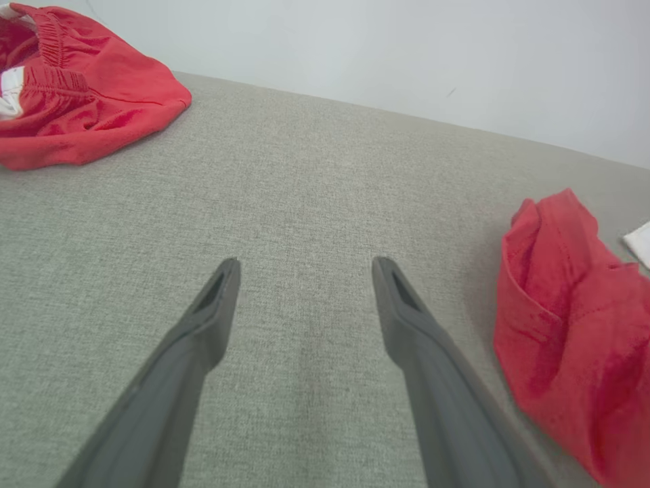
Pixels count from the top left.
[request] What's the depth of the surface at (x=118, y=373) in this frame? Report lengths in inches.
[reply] 5.4 inches
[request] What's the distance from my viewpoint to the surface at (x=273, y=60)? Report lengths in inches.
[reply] 21.7 inches
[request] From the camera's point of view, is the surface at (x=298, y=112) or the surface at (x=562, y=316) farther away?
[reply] the surface at (x=298, y=112)
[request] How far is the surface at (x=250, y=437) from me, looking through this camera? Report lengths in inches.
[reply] 5.3 inches
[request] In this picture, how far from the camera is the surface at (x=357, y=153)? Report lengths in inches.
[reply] 11.8 inches
